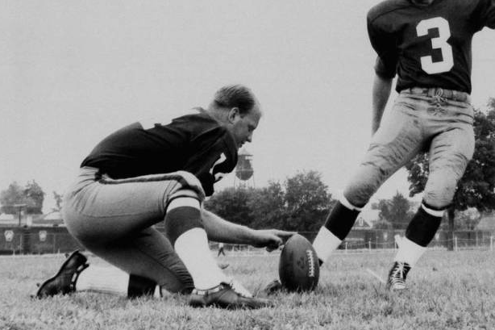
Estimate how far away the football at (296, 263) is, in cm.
486.3
